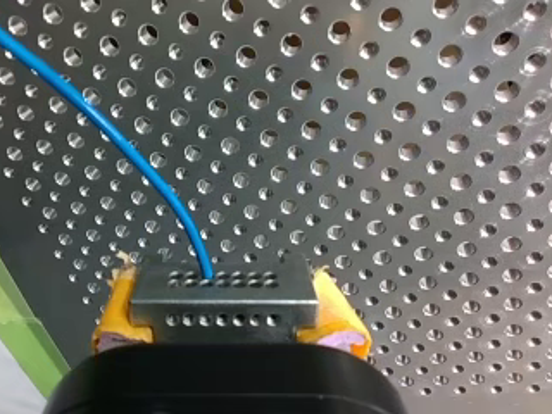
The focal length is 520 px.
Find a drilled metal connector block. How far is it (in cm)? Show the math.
Pixel: (249, 306)
Edges: (131, 308), (315, 297)
Size in pixels = sqrt((315 - 131)^2 + (308 - 297)^2) = 184 px
Real size: about 3.8 cm
Depth = focal length * real size / size in pixels = 520 * 3.8 / 184 = 10.7 cm
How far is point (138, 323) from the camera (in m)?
0.110
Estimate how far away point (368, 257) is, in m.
0.277
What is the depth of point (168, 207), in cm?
28.7
